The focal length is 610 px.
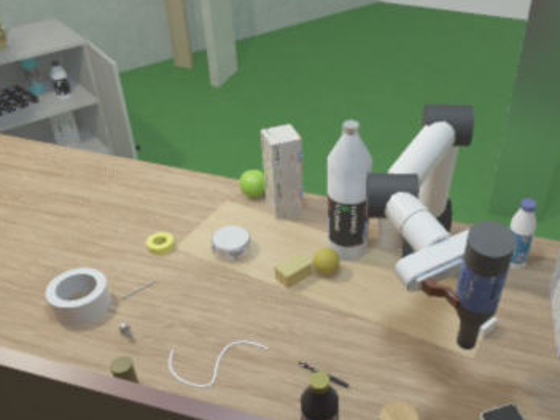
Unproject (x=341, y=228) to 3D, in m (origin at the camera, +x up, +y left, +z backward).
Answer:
(-0.038, -0.128, -1.272)

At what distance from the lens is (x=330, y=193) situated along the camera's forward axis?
1247 mm

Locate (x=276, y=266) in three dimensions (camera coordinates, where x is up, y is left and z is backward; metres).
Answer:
(-0.116, 0.006, -1.269)

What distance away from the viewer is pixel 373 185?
932 millimetres

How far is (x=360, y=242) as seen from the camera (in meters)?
1.299

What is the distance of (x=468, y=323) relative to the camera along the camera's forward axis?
0.820 meters

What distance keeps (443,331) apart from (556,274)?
0.268 meters

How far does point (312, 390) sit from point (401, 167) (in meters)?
0.368

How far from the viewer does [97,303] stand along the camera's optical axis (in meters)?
1.216

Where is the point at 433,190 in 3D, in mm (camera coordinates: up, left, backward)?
(38, -291, -1139)

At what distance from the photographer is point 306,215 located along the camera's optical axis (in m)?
1.461

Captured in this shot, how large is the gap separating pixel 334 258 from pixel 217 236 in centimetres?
26.8

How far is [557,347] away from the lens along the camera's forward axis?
3.570 ft

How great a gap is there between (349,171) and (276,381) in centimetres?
41.4

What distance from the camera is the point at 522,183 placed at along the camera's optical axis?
2.746m

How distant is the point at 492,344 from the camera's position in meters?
1.113
